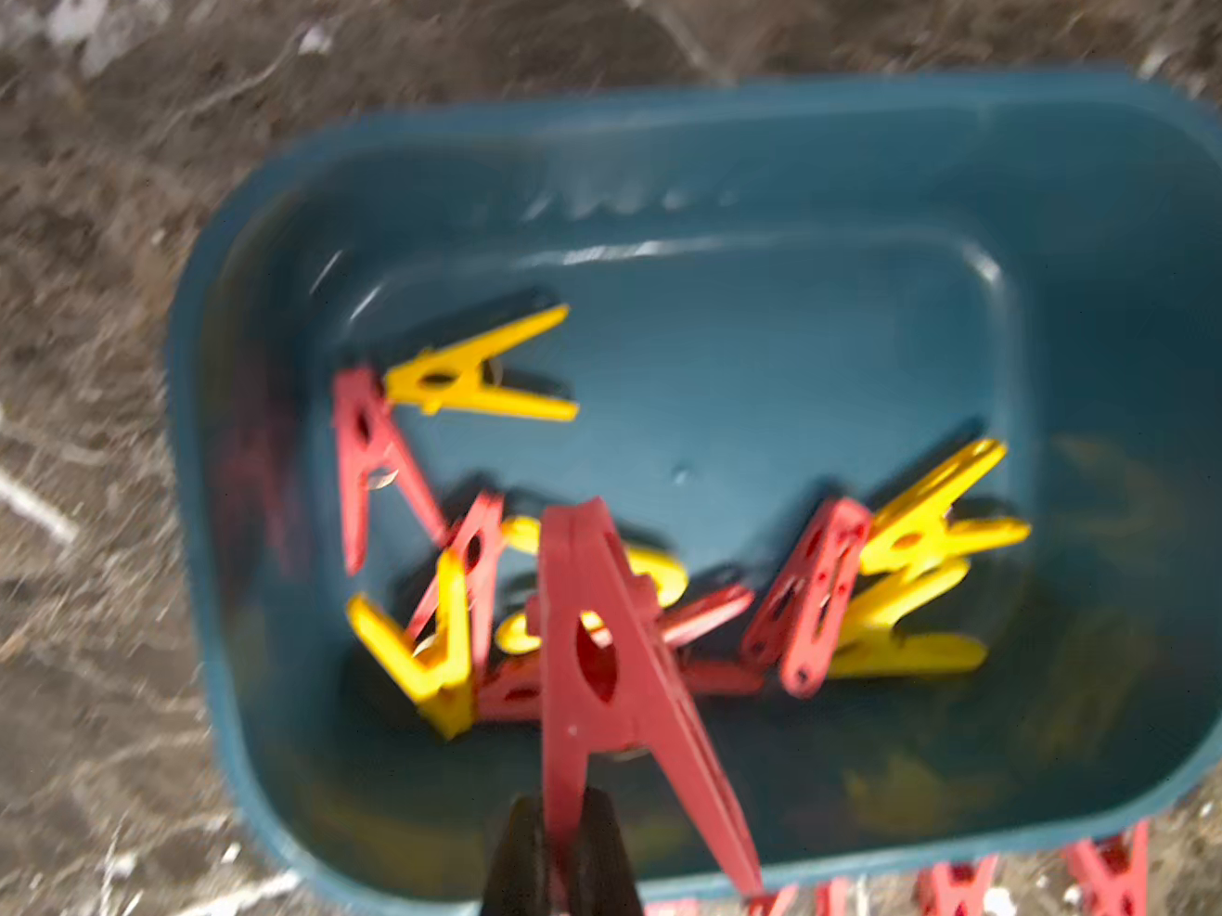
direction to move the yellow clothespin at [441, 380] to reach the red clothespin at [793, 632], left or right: right
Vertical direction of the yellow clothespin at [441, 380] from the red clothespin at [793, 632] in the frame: up
